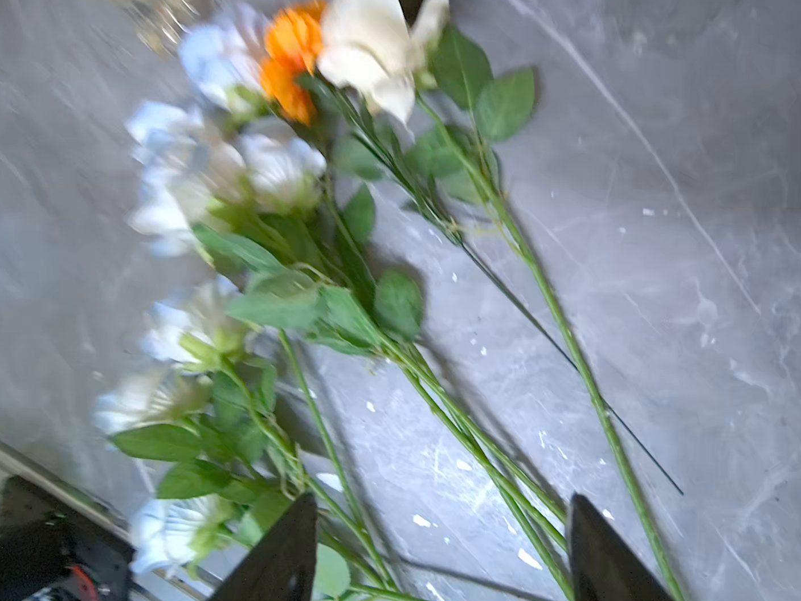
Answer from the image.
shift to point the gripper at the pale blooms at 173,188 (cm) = left by 15.9 and up by 3.9
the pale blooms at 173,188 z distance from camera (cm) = 22.9
